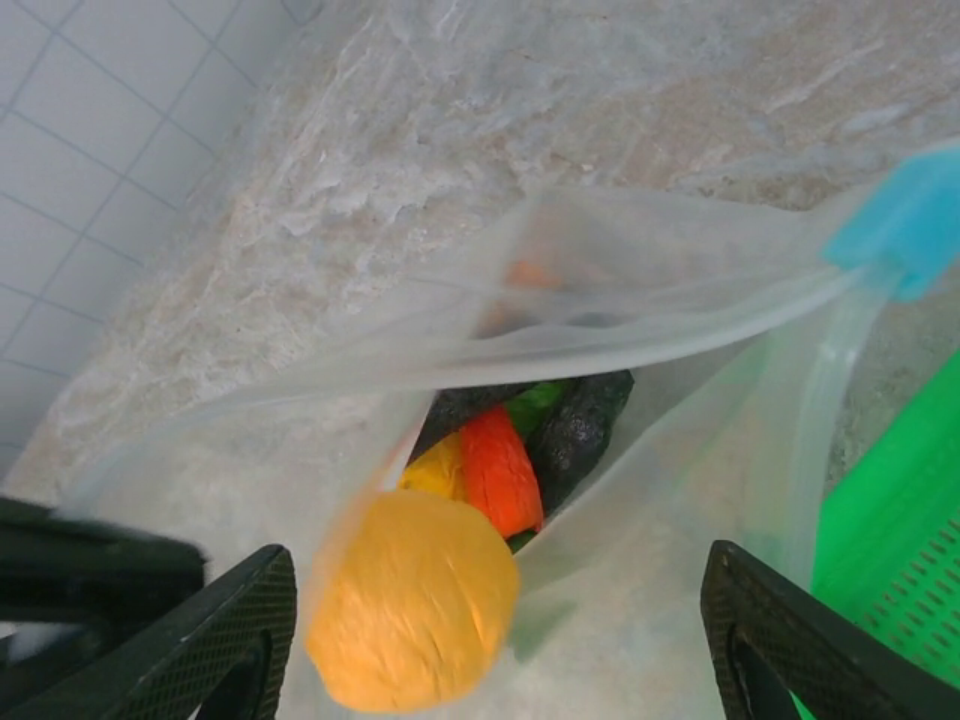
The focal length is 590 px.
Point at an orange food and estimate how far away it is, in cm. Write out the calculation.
Position in the image: (498, 471)
Opposite edges: (477, 417), (516, 533)
Apparent size = √((516 − 477)² + (533 − 417)²) = 122 px
True size ≈ 6.1 cm
Distance from the camera = focal length × true size ÷ apparent size = 590 × 6.1 ÷ 122 = 29.5 cm
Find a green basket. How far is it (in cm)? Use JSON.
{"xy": [905, 483], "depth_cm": 21.5}
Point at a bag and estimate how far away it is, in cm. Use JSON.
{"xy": [678, 288], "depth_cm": 35.6}
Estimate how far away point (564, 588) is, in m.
0.329
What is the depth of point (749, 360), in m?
0.332
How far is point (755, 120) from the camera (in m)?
0.371
